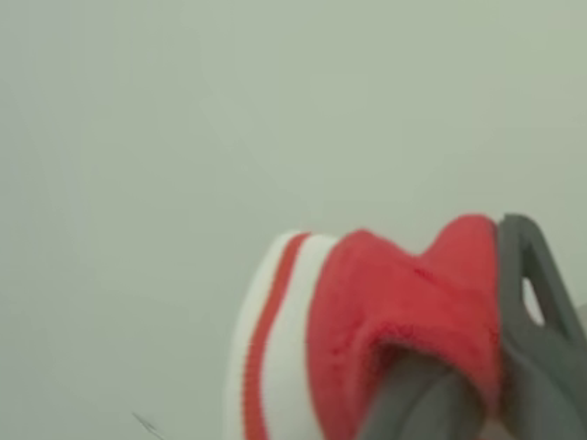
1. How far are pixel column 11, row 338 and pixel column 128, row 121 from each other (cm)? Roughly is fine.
32 cm
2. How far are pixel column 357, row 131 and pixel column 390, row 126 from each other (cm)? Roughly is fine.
3 cm
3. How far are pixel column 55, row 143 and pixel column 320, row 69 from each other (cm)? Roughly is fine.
28 cm
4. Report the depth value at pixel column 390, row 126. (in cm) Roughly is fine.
62 cm
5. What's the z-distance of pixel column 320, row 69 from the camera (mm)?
621 mm
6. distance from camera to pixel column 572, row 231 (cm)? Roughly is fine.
60 cm
